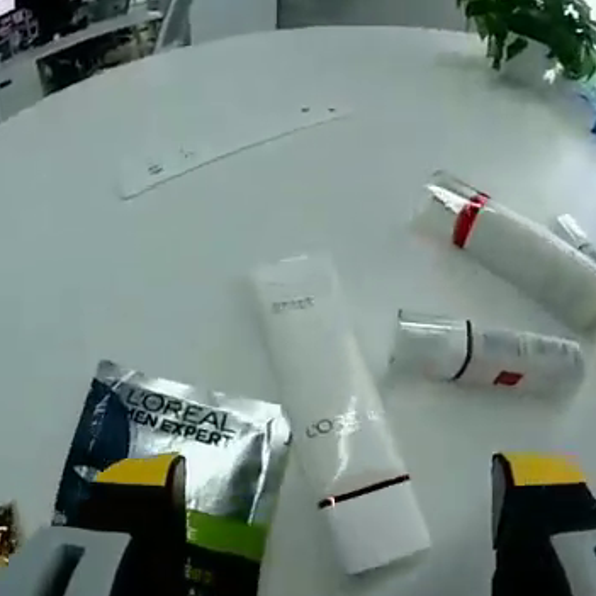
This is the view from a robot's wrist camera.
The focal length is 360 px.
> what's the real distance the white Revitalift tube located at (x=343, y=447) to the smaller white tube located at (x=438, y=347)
7.4 cm.
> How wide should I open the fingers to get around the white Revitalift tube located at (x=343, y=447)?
4.4 cm.
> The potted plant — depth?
52.8 cm.
